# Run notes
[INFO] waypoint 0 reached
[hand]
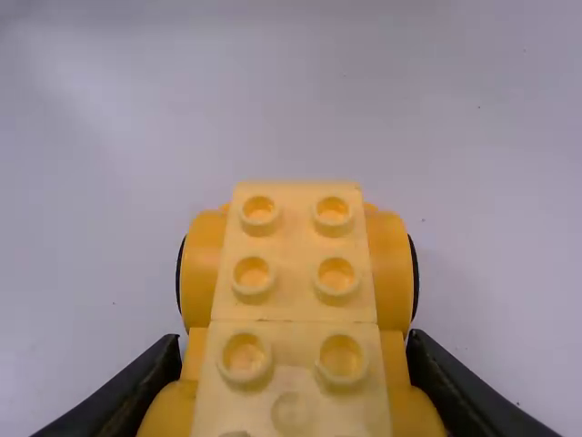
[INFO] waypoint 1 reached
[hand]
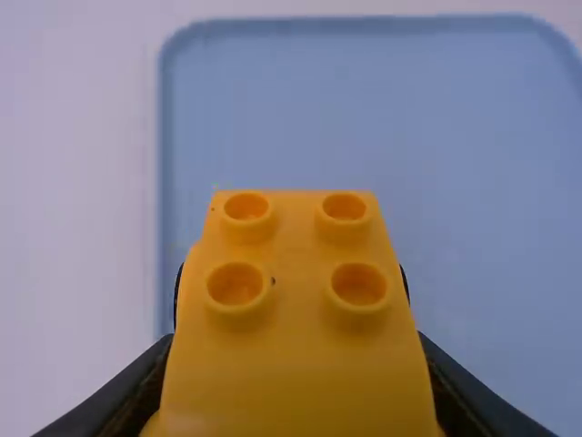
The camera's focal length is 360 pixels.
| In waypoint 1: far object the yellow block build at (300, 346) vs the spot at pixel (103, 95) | The spot at pixel (103, 95). |
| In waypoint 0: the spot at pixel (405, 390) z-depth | 6.8 centimeters. |
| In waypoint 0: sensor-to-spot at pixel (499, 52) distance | 18.8 centimeters. |
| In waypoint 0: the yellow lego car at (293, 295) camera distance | 6.8 centimeters. |
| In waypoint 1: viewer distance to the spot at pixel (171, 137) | 20.0 centimeters. |
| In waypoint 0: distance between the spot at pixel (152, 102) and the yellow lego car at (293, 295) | 14.5 centimeters. |
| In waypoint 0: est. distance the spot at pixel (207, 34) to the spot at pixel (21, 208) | 14.1 centimeters. |
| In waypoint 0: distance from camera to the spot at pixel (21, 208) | 13.6 centimeters. |
